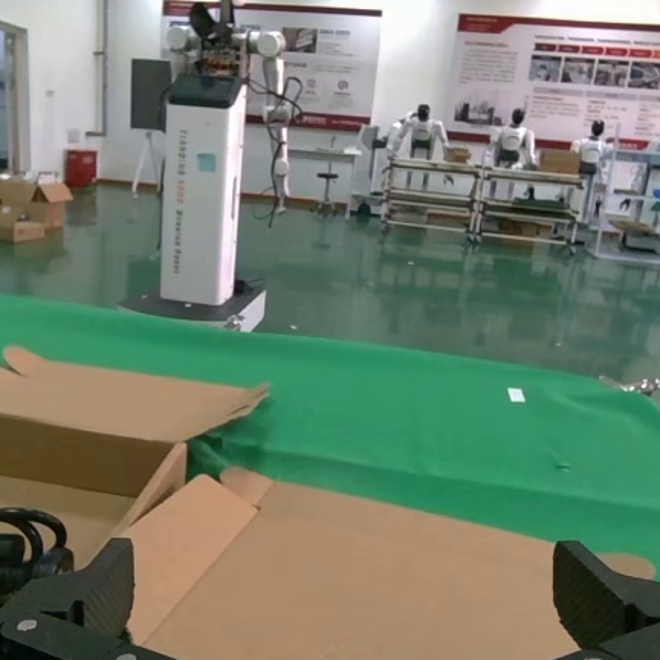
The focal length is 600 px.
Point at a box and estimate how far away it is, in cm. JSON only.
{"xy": [555, 161], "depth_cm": 586.3}
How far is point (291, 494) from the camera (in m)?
0.48
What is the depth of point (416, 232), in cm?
605.7
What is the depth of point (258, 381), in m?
0.69
